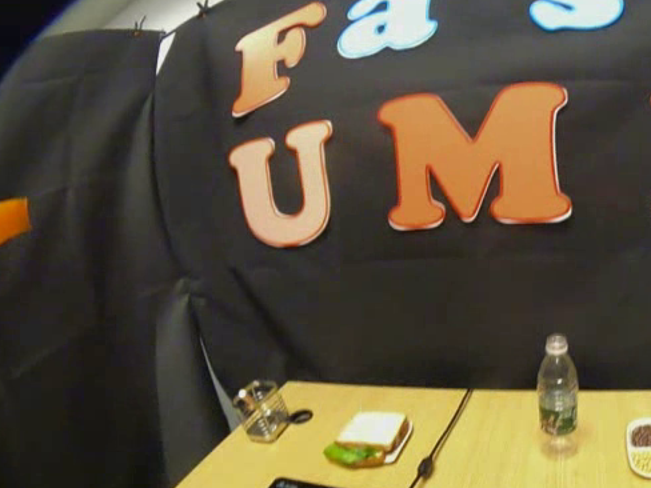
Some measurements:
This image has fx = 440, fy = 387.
Question: Depth of the sandwich from the viewer? Give it in inches. Roughly is fine.
Answer: Approximately 25 inches

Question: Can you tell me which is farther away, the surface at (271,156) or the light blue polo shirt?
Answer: No light blue polo shirt in this image

